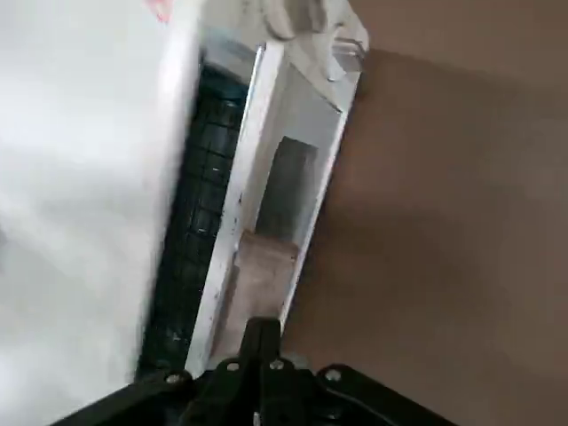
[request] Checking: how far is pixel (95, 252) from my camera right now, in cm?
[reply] I'd say 17.8 cm.
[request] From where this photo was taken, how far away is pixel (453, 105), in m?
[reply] Close to 0.270 m.
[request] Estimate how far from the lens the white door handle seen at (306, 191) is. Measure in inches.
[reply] The depth is 10.9 in.
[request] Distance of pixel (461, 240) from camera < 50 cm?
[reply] yes
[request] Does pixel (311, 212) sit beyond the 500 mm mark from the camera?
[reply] no
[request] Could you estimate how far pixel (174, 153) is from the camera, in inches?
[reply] Depth: 6.0 in.
